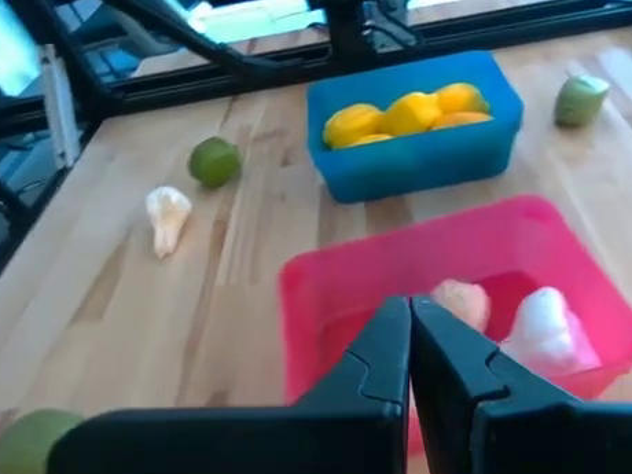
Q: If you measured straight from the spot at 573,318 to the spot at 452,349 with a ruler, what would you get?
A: 20.6 centimeters.
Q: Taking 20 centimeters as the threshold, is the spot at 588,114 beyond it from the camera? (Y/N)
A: Y.
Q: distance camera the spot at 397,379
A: 6.4 centimeters.
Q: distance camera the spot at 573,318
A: 23.6 centimeters.
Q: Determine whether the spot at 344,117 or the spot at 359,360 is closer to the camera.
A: The spot at 359,360.
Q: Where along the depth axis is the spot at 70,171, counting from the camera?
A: 58.7 centimeters.
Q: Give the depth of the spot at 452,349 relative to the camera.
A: 7.3 centimeters.
